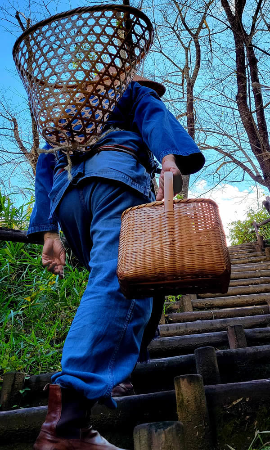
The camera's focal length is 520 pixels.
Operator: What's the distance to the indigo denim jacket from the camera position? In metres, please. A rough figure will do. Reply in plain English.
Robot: The picture puts the indigo denim jacket at a depth of 2.1 m.
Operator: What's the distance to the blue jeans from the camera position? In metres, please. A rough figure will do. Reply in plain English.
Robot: The picture puts the blue jeans at a depth of 1.8 m.
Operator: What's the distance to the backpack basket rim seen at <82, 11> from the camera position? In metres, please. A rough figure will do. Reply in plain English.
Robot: The picture puts the backpack basket rim seen at <82, 11> at a depth of 1.9 m.
